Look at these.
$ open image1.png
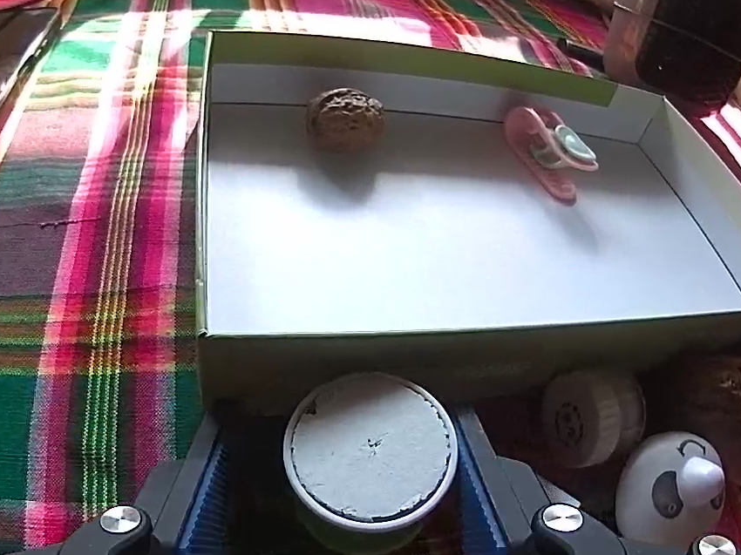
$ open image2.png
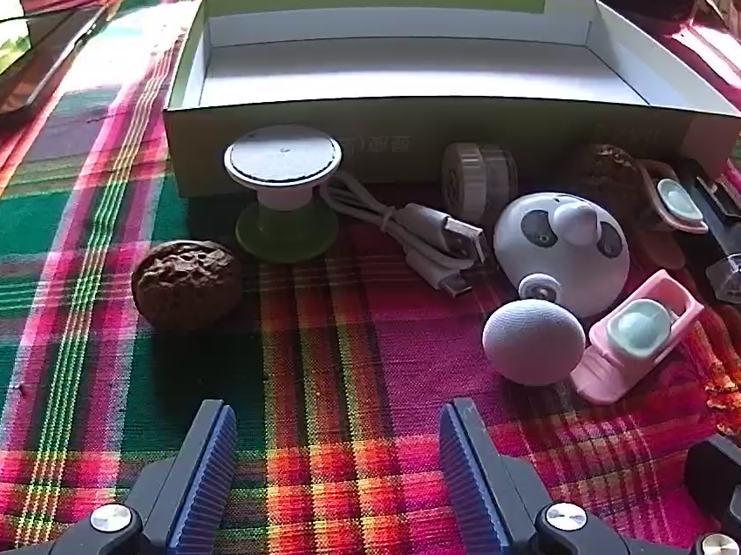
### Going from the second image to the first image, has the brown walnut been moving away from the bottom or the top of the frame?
the bottom

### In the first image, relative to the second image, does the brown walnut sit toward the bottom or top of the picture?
top

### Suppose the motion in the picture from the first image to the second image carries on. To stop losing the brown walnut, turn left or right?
left

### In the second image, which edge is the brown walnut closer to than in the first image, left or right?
left

